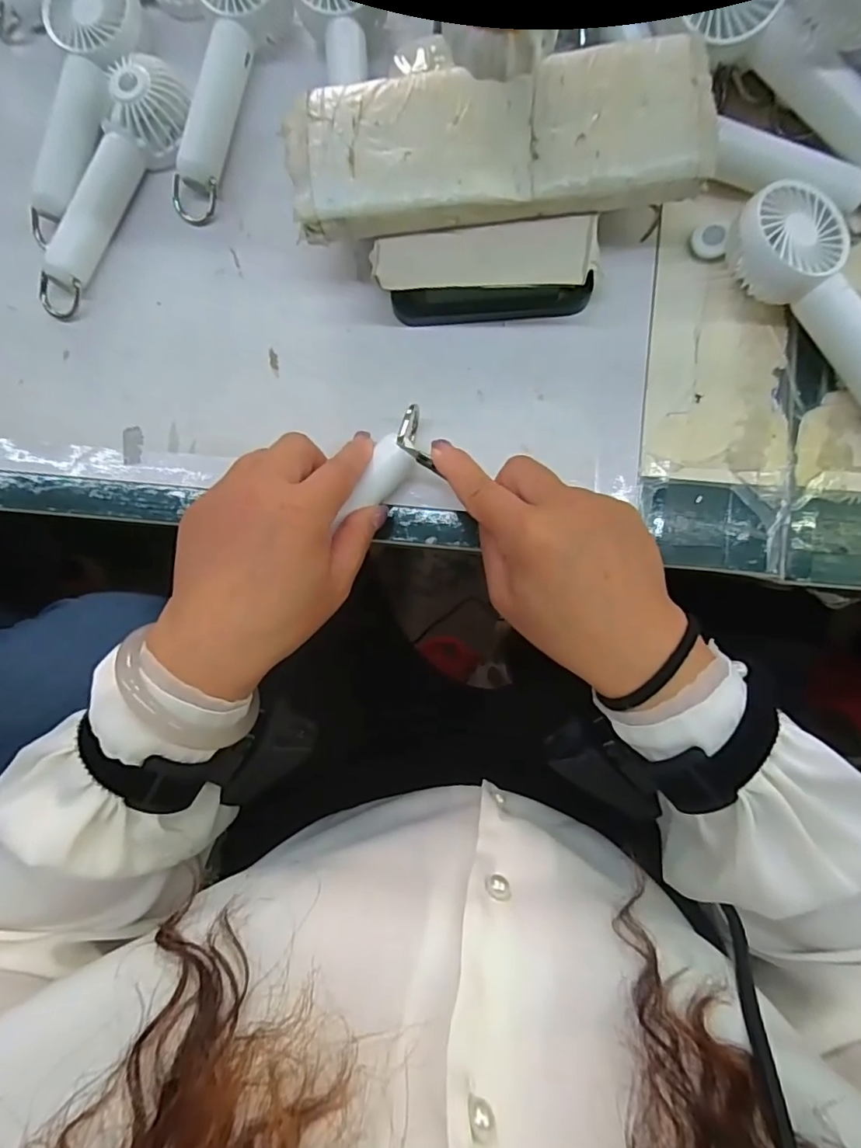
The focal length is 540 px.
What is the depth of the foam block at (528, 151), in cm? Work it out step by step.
Edge pixels: (289, 173), (716, 113)
Actual size: about 22.6 cm
Size in pixels = sqrt((716 - 289)^2 + (173 - 113)^2) = 431 px
Depth = focal length * actual size / size in pixels = 540 * 22.6 / 431 = 28.3 cm
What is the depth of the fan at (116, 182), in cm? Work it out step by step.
Edge pixels: (159, 59), (64, 320)
Actual size: about 17.3 cm
Size in pixels = sqrt((159 - 64)^2 + (320 - 59)^2) = 278 px
Depth = focal length * actual size / size in pixels = 540 * 17.3 / 278 = 33.6 cm
